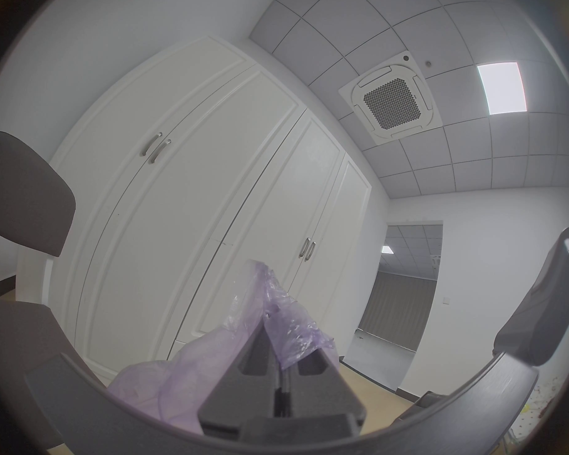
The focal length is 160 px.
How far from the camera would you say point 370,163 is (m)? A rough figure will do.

About 2.25 m

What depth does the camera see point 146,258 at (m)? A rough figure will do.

About 0.44 m

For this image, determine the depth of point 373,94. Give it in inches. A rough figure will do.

About 49 in

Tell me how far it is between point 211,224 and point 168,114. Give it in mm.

About 479 mm

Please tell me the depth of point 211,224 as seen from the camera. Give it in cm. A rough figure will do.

About 57 cm

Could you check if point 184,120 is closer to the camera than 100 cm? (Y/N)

Y

